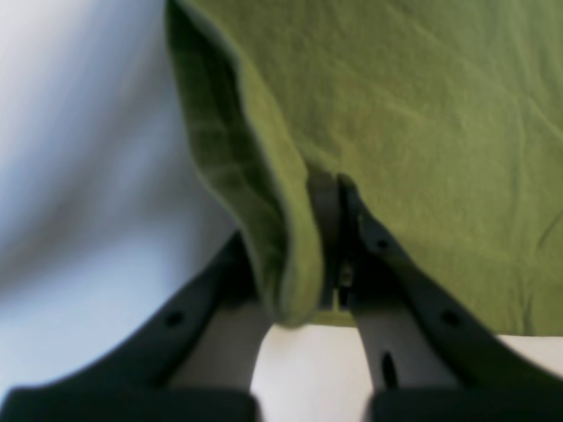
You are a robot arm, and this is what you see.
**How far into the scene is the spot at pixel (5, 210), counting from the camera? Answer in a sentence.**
The camera is separated from the spot at pixel (5, 210) by 9.1 cm.

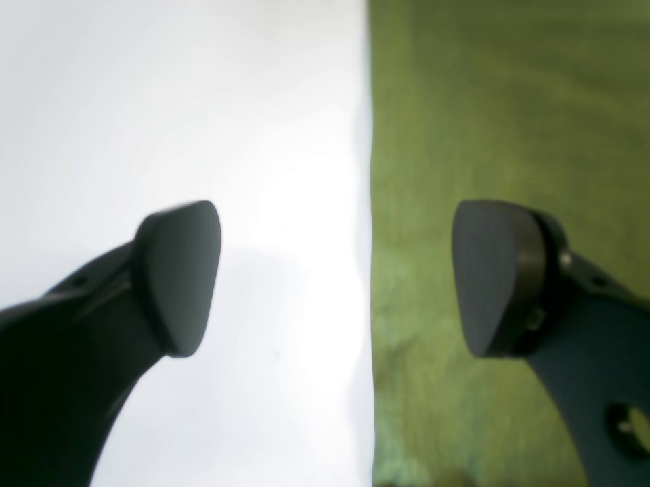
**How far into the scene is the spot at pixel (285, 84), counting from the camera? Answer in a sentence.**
The camera is separated from the spot at pixel (285, 84) by 21.8 cm.

